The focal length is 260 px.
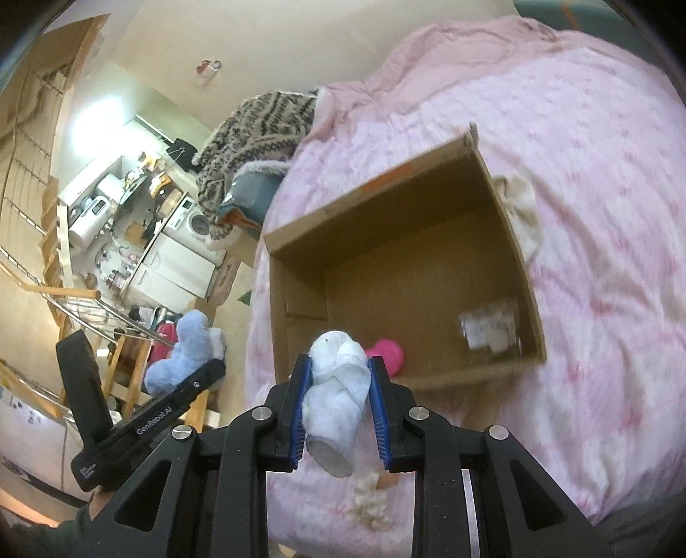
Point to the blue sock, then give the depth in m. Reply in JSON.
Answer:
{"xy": [182, 356], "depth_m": 0.210}

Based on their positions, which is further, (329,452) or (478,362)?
(478,362)

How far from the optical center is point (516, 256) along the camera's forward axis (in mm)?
167

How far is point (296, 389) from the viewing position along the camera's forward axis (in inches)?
3.69

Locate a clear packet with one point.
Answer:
(491,333)

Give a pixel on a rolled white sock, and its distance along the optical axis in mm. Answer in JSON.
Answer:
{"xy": [337, 378], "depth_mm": 106}

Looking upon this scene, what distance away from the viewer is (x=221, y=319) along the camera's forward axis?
209.6 cm

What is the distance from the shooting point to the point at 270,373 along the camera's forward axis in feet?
1.610

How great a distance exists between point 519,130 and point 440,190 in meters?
0.328

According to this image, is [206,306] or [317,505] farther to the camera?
[206,306]

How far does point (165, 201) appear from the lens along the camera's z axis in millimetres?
2479

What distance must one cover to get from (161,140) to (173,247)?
1525 mm

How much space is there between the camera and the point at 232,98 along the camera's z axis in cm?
127.6

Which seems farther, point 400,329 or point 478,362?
point 400,329

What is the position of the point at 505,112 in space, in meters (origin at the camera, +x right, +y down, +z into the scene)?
(0.358, -0.402, 0.382)

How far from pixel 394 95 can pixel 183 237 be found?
2.576m

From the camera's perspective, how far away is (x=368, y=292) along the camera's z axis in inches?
14.22

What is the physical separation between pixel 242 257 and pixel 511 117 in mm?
1073

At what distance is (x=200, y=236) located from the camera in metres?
2.671

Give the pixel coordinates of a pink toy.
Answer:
(388, 356)

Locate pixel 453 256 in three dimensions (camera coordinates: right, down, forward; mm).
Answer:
(133, -48, 289)
